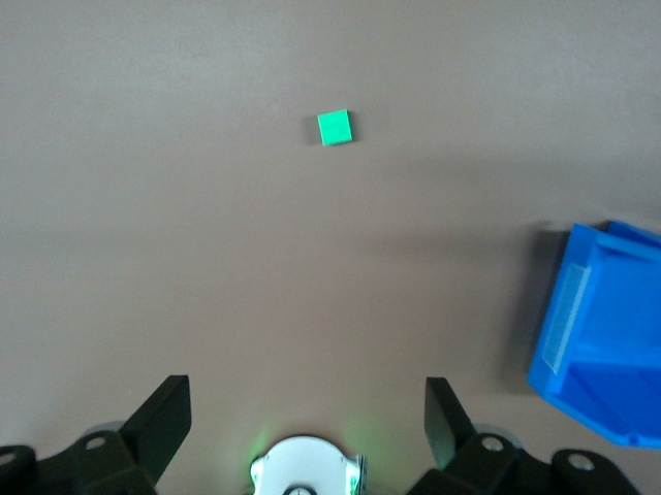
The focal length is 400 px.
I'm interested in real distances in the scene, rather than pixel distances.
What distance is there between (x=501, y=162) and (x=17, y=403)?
2.734ft

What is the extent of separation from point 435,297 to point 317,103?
30.7cm

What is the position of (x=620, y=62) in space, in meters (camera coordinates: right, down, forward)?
(0.331, -0.219, 0.459)

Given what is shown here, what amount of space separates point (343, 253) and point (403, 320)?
135 millimetres

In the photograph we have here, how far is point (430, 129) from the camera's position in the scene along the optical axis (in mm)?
492

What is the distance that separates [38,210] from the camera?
0.539m

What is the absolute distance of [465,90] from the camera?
0.475 meters

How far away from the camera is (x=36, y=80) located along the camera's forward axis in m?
0.482

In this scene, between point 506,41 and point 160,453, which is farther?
point 506,41

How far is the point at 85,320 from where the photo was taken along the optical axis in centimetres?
59.7

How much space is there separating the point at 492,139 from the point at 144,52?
0.431 metres

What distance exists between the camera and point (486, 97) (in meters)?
0.477

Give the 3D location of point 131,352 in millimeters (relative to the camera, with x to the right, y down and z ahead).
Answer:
(-312, 155, 615)

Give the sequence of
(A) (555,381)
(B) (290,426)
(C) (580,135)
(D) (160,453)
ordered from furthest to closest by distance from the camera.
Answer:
1. (B) (290,426)
2. (A) (555,381)
3. (C) (580,135)
4. (D) (160,453)

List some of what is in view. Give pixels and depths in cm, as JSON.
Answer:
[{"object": "bin", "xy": [599, 330], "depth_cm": 57.6}]

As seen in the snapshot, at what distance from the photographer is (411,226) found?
53.4cm

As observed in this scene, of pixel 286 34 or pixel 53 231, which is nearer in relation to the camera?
pixel 286 34

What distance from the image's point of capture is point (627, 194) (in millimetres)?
509
